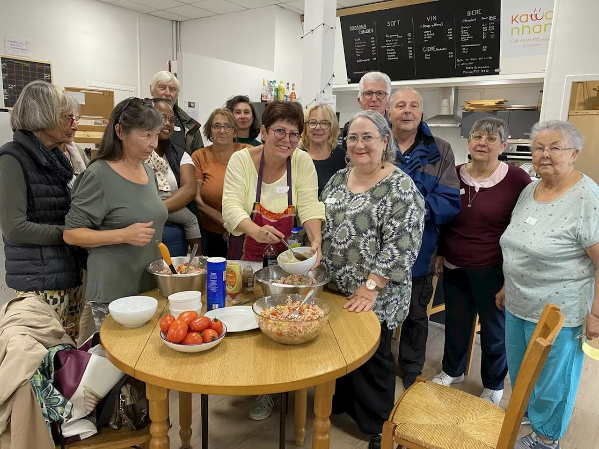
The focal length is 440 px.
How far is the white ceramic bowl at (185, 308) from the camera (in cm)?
154.4
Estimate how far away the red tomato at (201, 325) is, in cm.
138.0
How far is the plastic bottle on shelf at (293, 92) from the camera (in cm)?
578.1
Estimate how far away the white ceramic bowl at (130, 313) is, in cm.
151.9
